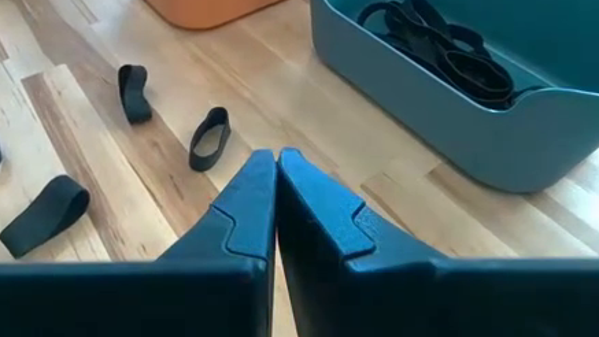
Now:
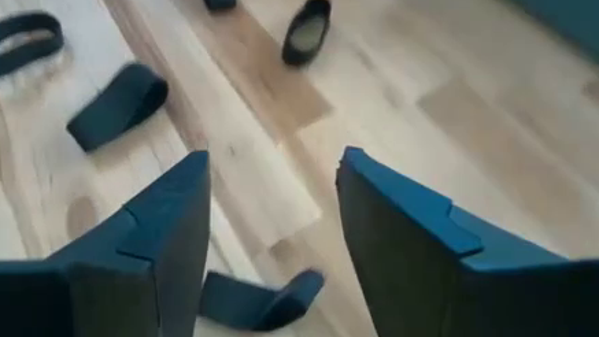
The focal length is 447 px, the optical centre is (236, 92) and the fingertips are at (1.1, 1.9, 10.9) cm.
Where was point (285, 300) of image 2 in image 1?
out of view
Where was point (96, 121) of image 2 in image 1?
[26, 229]
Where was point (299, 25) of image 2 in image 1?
[202, 134]
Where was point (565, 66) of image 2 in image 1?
[415, 157]
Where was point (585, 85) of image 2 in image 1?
[429, 172]
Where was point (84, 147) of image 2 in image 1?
[13, 254]
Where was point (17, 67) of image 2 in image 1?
out of view
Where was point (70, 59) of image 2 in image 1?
[7, 173]
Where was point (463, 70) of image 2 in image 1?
[337, 165]
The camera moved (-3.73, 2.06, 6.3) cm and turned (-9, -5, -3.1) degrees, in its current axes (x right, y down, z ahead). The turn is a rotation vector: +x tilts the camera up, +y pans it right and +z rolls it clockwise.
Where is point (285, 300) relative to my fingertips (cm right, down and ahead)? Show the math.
Match in image 1: out of view, so can't triangulate
Estimated depth ≈ 20.0 cm
Right of the camera = (x - centre x) * depth / focal length = (285 - 236) * 20.0 / 447 = 2.2 cm
Down from the camera = (y - centre y) * depth / focal length = (300 - 92) * 20.0 / 447 = 9.3 cm
Offset = (right, down, depth) - fingertips = (2.2, 9.3, 20.0) - (1.1, 1.9, 10.9) = (1.1, 7.4, 9.1) cm
Between the fingers? no
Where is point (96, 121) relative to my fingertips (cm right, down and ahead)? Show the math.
Match in image 1: (26, 229)
Lens distortion: small, but the parallax is too slight for a reliable depth
Estimated depth ≈ 24.6 cm
Right of the camera = (x - centre x) * depth / focal length = (96 - 236) * 24.6 / 447 = -7.7 cm
Down from the camera = (y - centre y) * depth / focal length = (121 - 92) * 24.6 / 447 = 1.6 cm
Offset = (right, down, depth) - fingertips = (-7.7, 1.6, 24.6) - (1.1, 1.9, 10.9) = (-8.8, -0.3, 13.7) cm
Between the fingers? no
